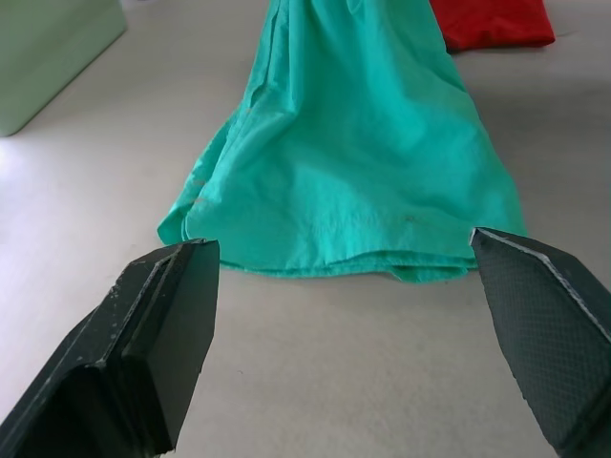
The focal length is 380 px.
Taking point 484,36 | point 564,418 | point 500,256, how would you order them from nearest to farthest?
point 564,418
point 500,256
point 484,36

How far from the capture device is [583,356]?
0.197 ft

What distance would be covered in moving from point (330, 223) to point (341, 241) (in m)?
0.016

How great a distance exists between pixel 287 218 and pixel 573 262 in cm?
19.4

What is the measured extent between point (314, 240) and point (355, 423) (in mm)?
110

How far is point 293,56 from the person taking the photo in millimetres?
275

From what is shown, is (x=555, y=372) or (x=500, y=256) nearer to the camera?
(x=555, y=372)

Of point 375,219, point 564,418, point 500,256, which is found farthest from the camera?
point 375,219

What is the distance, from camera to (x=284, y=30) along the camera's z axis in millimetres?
284

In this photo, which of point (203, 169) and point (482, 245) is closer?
point (482, 245)

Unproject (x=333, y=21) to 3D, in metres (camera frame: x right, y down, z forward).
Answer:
(0.021, -0.153, 0.280)

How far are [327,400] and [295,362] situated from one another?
3.0 centimetres

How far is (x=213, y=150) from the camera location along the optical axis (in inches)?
10.72

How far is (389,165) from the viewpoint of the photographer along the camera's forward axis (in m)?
0.267

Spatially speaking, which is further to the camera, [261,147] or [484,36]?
[484,36]

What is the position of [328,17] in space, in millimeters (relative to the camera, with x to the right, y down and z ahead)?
(17, -156, 279)

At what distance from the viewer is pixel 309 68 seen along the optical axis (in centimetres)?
28.2

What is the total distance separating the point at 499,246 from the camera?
0.088 meters

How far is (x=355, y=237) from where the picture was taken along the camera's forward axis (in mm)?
231

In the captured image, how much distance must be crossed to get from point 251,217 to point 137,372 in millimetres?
197

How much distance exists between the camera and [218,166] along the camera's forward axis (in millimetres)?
259

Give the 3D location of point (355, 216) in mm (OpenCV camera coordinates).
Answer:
(31, -7, 237)

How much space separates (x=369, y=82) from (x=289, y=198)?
111mm
